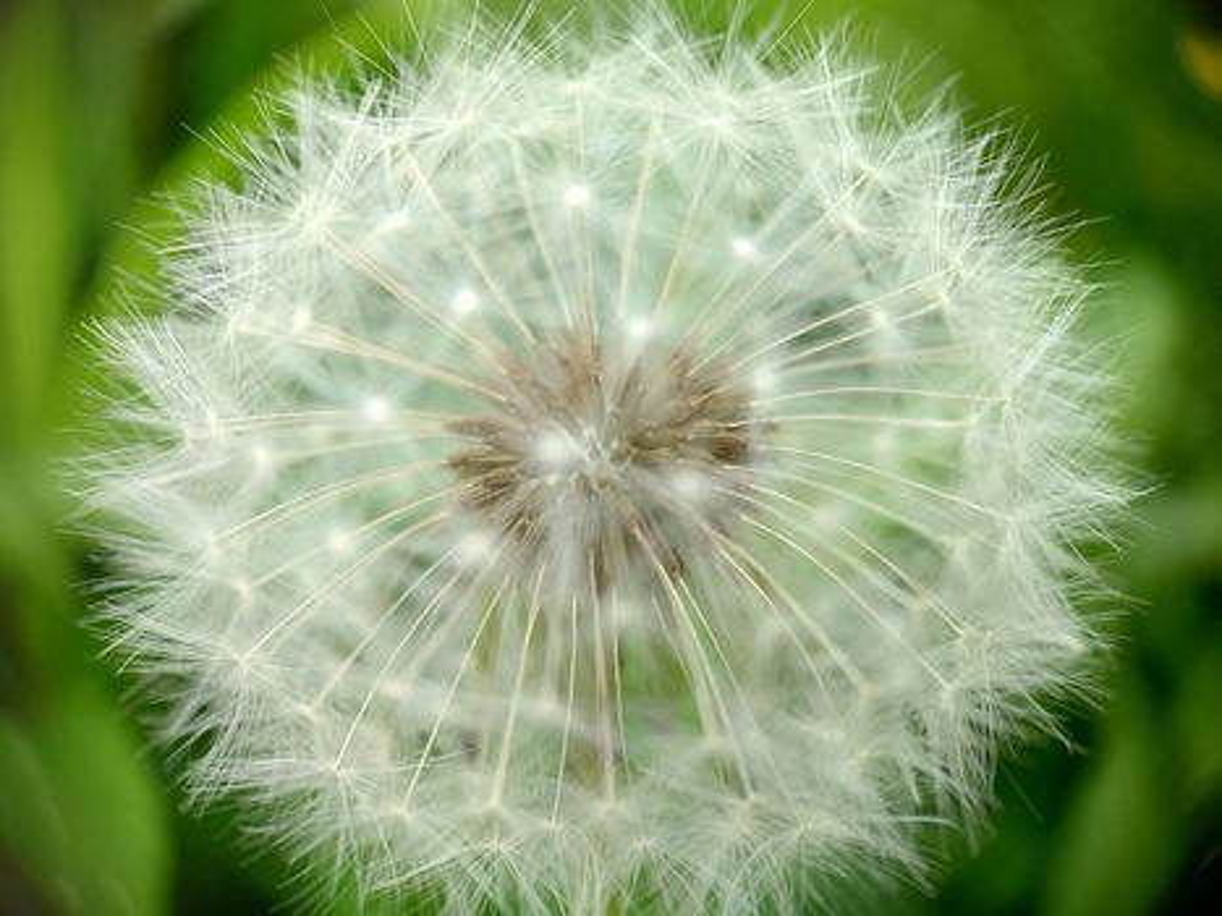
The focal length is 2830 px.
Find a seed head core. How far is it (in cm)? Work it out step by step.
Pixel: (608, 459)
Edge pixels: (459, 475), (754, 438)
Apparent span = sqrt((754 - 459)**2 + (475 - 438)**2) = 297 px
Real span ~ 1.3 cm
Distance = focal length * real span / apparent span = 2830 * 1.3 / 297 = 12.4 cm
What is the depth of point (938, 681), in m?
0.123
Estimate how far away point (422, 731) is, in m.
0.123
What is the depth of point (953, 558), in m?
0.122
